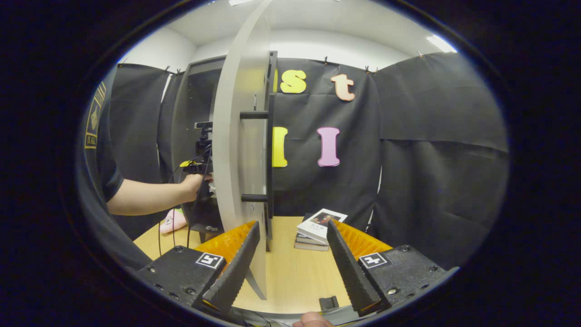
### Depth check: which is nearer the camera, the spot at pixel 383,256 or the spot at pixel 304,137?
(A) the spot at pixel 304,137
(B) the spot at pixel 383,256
B

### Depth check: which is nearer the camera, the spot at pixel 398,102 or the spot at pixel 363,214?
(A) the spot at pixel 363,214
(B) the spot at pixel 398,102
B

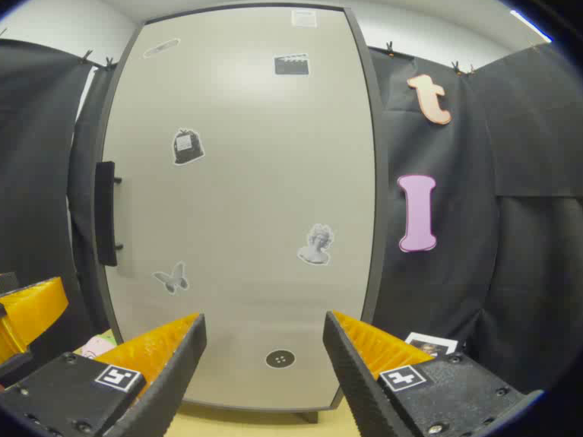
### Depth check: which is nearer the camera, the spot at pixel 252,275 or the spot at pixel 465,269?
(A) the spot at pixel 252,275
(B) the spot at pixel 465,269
A

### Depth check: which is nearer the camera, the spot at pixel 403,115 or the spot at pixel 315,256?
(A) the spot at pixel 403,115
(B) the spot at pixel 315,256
B

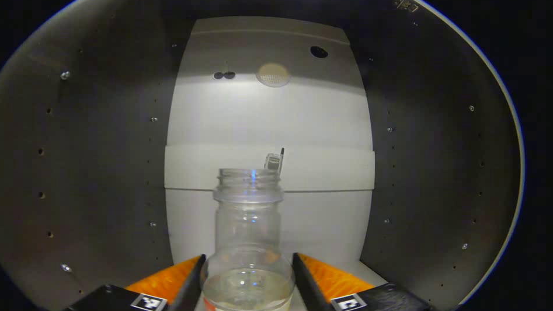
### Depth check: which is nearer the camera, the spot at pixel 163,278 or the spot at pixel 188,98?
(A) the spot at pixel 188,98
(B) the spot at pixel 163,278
B

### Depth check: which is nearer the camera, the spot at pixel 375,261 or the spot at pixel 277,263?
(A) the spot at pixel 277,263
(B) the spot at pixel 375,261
A

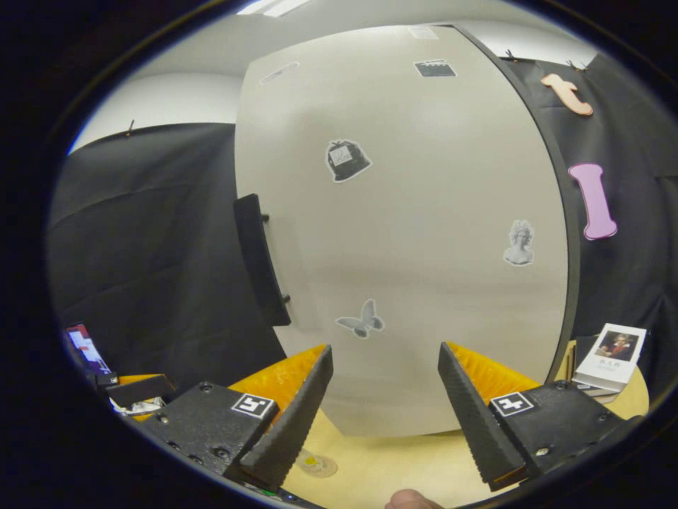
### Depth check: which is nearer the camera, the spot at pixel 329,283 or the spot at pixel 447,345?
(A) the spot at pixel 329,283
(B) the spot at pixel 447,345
B

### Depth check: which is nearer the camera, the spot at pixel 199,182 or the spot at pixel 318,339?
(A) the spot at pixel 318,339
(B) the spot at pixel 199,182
A

